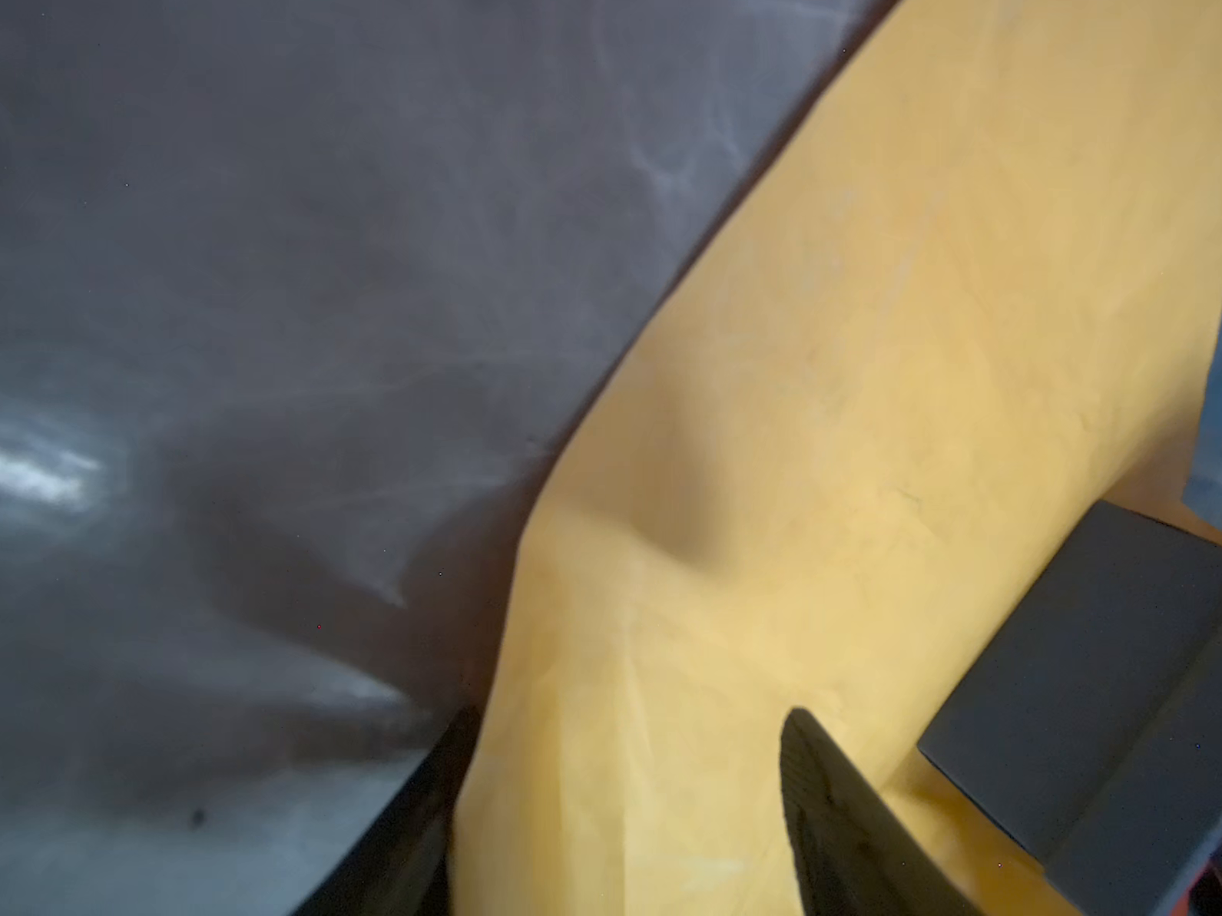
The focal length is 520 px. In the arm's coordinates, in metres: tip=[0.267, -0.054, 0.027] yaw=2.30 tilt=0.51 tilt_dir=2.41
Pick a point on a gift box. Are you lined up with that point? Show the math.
Gift box: at (1130, 696)
Spot straight below the gripper: (602, 695)
Offset right in the image ~ 0.176 m
Offset up in the image ~ -0.057 m
Image right, in the arm's axes = (cos(yaw), sin(yaw)) = (cos(2.30), sin(2.30)) = (-0.666, 0.746)
Image up, in the arm's axes = (-sin(yaw), cos(yaw)) = (-0.746, -0.666)
Move = offset right * image right + offset up * image up = 0.176 * (-0.666, 0.746) + (-0.057) * (-0.746, -0.666) = (-0.075, 0.169) m
Target = tip + move = (0.267, -0.054) + (-0.075, 0.169) = (0.192, 0.115) m
Distance to move = sqrt((-0.075)**2 + 0.169**2) = 0.185 m
Lined up (within 0.02 m)? 0.185 >= 0.02, so no
